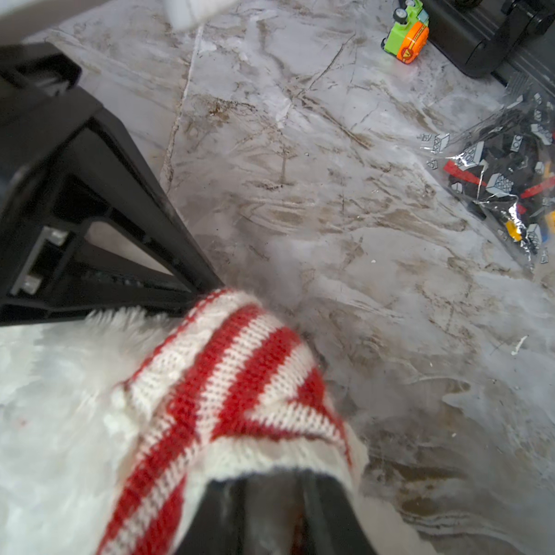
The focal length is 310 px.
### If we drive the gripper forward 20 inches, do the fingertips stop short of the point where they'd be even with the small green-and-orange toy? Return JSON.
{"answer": false}

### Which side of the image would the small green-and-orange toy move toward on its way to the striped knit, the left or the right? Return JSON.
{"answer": "left"}

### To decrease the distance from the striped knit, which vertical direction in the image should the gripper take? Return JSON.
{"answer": "up"}

